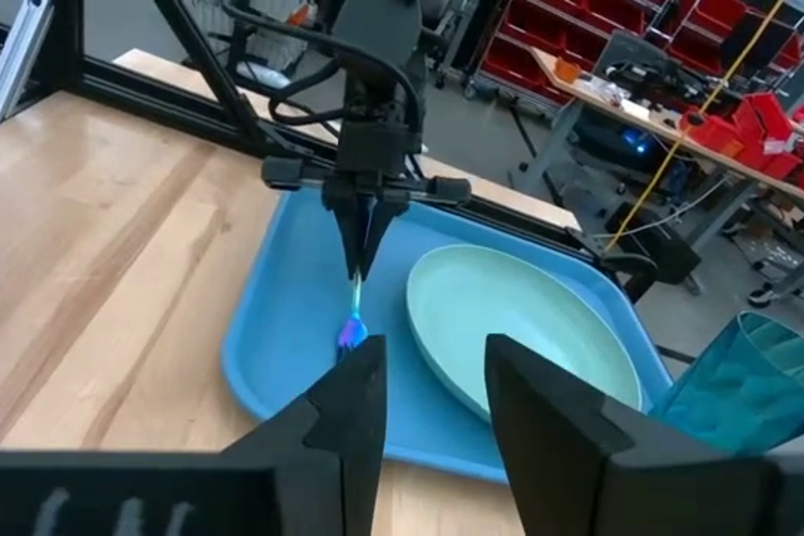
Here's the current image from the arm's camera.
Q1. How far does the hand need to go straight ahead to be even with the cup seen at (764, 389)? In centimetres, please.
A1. 18.7 cm.

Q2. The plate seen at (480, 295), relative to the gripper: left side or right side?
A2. Right.

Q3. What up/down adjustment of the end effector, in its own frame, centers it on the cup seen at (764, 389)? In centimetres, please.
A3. 13.9 cm down.

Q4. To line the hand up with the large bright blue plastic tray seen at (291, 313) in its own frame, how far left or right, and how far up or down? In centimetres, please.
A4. 9.1 cm left, 12.0 cm down.

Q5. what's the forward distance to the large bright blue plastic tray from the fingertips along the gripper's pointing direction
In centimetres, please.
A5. 26.9 cm.

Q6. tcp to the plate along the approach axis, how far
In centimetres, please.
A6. 37.7 cm.

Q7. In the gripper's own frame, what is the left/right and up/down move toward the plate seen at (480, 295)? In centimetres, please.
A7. 8.7 cm right, 15.1 cm down.

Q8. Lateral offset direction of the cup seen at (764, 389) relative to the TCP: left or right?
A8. Right.

